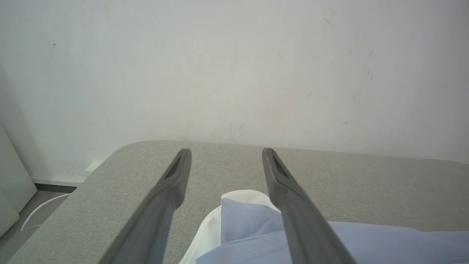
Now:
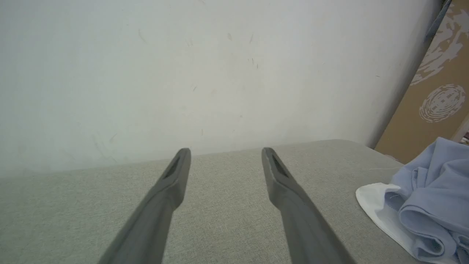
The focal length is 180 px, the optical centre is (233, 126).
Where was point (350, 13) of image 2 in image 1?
out of view
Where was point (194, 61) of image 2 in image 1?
[313, 71]
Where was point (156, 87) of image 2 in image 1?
[278, 90]
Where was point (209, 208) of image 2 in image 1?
[327, 185]
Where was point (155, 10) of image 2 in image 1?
[291, 33]
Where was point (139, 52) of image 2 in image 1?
[272, 63]
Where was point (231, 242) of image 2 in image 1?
[349, 209]
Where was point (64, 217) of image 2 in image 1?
[231, 167]
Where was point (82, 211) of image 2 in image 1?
[240, 166]
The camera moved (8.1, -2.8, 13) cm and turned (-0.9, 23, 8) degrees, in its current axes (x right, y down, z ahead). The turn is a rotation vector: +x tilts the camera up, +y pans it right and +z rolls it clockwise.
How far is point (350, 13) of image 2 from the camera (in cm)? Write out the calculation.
In image 1: out of view, so can't triangulate
Depth by eye: about 49.0 cm
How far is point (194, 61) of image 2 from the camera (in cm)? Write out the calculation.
In image 1: (313, 71)
Lens distortion: small
Without the rotation = (313, 71) rotated by (0.9, -23, -8) degrees = (229, 67)
Parallax in x = 229 - 194 = 35 px
Pixels from centre = 229 - 233 = -4 px
Depth = (focal length * move right - pixels from centre * move ahead) / parallax = (180 * 8.1 - (-4) * 13) / 35 = (1458 - (-52)) / 35 = 1510 / 35 = 43.1 cm
